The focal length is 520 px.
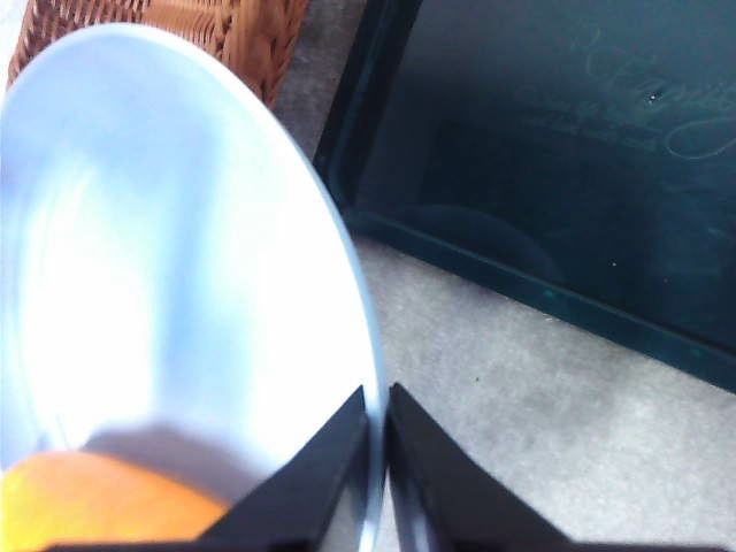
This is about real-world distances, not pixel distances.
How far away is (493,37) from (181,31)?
207mm

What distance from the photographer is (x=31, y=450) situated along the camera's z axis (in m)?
0.189

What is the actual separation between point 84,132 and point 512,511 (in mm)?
166

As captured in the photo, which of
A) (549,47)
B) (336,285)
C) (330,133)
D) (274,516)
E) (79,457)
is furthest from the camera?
(330,133)

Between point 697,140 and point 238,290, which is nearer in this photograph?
point 238,290

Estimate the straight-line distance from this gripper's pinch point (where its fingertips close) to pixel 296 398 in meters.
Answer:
0.024

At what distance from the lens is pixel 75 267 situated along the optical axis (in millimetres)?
187

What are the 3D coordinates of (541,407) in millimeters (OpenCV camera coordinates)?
(61, 50, 193)

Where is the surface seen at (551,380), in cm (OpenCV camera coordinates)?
(6.4, 3.9, 19.2)

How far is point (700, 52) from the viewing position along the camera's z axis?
0.569 ft

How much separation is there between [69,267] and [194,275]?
0.220ft

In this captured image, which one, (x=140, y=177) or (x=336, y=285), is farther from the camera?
(x=140, y=177)

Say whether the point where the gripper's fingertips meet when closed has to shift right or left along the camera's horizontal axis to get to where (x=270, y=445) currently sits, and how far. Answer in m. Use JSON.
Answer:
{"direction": "left", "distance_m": 0.029}

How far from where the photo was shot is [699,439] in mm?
166

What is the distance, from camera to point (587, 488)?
0.182 metres

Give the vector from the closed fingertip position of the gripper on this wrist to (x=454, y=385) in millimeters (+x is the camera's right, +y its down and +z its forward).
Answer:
(31, 16, 89)

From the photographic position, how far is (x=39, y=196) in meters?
0.184

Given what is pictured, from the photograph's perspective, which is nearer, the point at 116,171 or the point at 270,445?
the point at 270,445

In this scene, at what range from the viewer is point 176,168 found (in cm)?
15.1

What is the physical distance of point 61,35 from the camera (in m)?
0.324

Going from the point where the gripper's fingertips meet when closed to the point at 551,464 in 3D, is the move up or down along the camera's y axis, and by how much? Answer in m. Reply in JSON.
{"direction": "down", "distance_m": 0.039}

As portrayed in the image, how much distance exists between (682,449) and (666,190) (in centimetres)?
8.5

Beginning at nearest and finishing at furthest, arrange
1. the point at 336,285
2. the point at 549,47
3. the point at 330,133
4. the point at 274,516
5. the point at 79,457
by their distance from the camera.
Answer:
the point at 274,516 < the point at 336,285 < the point at 79,457 < the point at 549,47 < the point at 330,133

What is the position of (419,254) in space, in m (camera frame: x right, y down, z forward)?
(0.018, -0.009, 0.224)

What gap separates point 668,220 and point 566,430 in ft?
0.266

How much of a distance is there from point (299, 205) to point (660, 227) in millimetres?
124

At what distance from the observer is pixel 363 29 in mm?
253
